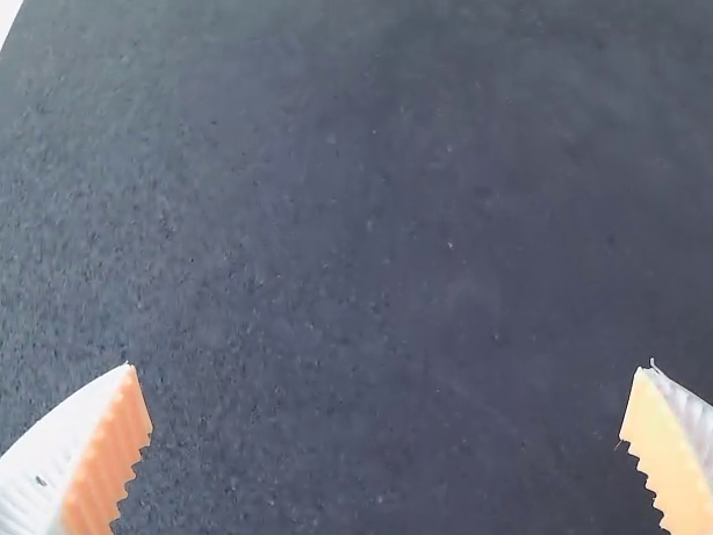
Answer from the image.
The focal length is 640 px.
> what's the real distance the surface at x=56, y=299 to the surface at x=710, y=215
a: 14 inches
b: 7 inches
a
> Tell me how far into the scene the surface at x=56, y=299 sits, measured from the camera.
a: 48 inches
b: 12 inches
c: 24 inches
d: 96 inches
b
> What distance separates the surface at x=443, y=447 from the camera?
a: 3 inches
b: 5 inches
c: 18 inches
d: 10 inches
d
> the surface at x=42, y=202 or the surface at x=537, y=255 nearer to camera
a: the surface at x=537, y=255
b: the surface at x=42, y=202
a
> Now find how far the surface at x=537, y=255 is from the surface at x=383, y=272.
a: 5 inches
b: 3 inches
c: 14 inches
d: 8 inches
b
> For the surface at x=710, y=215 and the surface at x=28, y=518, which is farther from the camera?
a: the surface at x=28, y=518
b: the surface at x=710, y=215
b
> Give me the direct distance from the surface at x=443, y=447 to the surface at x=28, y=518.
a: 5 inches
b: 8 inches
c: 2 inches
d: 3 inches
b
